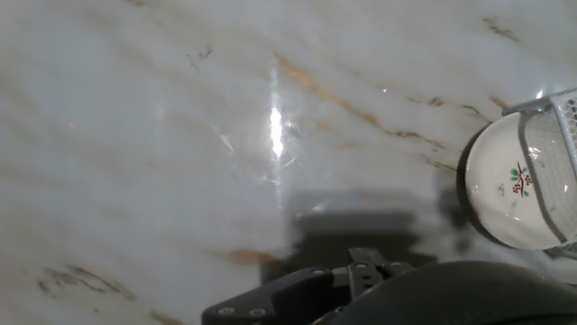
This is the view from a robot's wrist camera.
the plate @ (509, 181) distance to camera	12.3 inches
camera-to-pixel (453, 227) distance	12.5 inches
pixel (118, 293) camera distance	12.2 inches
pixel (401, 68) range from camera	12.6 inches
